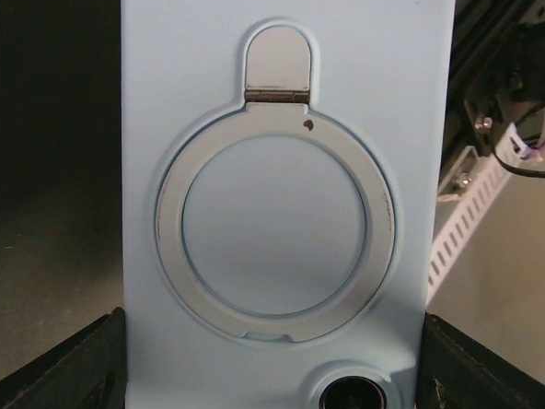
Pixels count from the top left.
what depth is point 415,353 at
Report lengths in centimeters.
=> 8.9 centimeters or so.
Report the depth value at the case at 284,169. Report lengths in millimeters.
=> It's about 83 millimeters away.
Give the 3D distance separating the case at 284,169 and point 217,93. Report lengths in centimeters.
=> Around 2.3 centimeters, point to point.
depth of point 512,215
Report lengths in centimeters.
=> Looks like 38.0 centimeters.
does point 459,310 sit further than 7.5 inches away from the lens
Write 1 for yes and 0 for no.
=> 1
